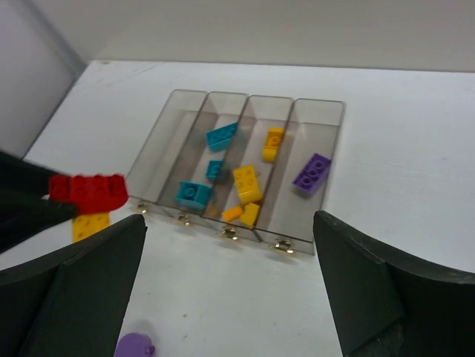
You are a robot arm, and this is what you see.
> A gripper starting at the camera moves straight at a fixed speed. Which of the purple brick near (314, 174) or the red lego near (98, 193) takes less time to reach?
the red lego
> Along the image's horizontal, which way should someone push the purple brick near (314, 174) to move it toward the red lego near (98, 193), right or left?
left
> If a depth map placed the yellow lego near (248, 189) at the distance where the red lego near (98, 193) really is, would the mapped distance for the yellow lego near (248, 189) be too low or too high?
too low
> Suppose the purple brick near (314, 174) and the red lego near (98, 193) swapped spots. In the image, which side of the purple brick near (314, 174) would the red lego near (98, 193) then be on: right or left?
right
